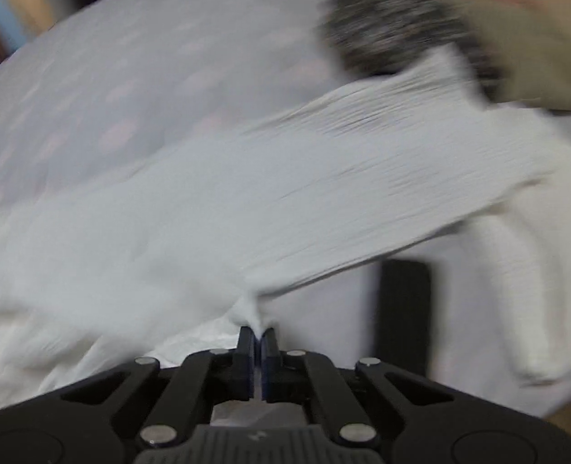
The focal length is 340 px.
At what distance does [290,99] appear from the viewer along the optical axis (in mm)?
431

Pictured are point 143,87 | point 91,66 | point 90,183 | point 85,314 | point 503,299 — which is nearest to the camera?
point 503,299

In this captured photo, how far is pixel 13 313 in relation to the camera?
34.0 centimetres

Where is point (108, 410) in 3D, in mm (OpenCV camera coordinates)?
(-36, 37, 56)

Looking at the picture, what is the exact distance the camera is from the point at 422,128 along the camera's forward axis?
0.34 meters

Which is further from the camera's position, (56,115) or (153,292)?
(56,115)

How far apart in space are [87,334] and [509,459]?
353 millimetres

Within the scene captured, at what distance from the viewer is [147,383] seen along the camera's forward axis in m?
0.07

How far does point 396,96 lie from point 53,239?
49.5cm

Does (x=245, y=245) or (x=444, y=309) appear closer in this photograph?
(x=444, y=309)

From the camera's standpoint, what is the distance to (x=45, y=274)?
0.37 m

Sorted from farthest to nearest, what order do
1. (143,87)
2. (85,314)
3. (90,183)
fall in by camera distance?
1. (143,87)
2. (90,183)
3. (85,314)

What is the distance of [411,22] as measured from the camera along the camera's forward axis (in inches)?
14.15

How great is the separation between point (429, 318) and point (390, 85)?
0.869ft

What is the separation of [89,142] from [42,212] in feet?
0.47

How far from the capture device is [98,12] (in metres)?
0.88

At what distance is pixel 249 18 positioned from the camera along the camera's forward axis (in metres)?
0.57

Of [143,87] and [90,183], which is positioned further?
[143,87]

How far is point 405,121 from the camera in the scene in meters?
0.35

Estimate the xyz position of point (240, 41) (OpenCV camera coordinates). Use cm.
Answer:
(-7.5, -34.5, 53.3)

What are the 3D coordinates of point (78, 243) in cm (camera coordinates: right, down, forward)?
(-27.5, 1.1, 38.9)

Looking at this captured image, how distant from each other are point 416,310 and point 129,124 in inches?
19.16

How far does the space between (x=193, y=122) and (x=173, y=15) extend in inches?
17.66
